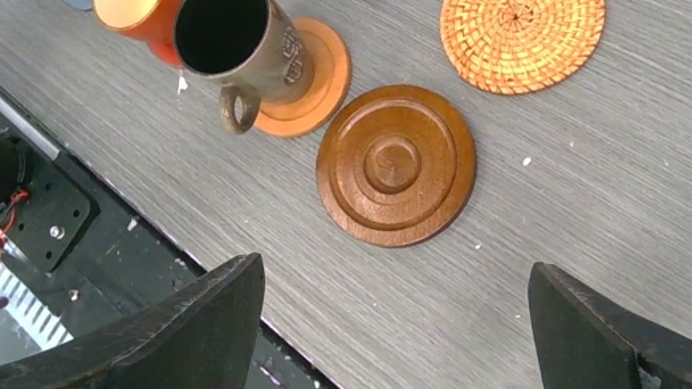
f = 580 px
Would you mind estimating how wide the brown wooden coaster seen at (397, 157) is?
About 10.9cm.

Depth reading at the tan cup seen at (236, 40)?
About 37.8cm.

